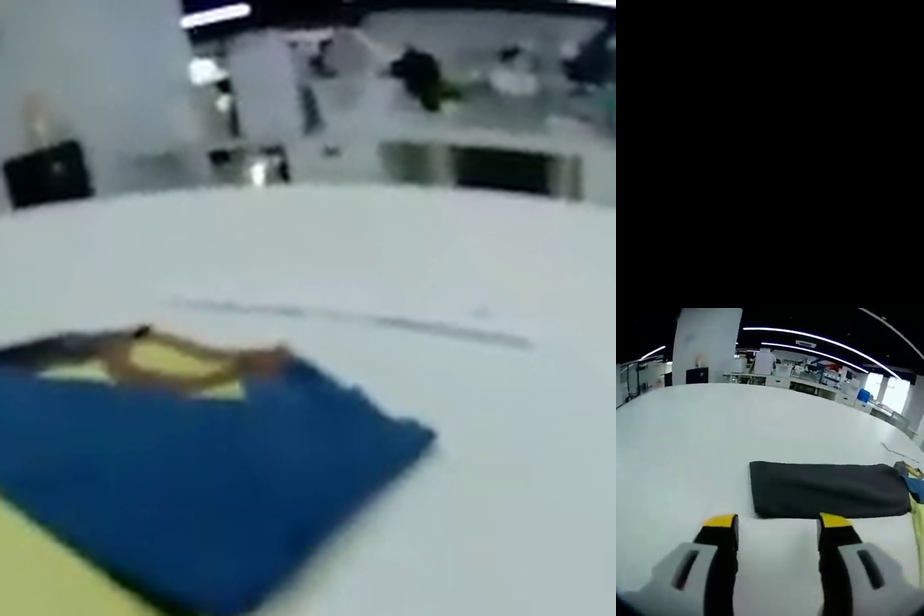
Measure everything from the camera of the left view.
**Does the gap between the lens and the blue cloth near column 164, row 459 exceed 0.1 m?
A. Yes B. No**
A. Yes

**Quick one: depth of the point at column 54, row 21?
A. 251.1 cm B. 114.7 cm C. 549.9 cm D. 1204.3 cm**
A. 251.1 cm

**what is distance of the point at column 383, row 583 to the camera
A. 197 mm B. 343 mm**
A. 197 mm

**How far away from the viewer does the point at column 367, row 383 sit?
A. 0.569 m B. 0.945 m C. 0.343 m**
C. 0.343 m

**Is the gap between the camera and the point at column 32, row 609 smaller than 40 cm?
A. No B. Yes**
B. Yes

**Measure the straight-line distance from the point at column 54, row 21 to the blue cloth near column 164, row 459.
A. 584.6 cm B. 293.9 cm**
B. 293.9 cm

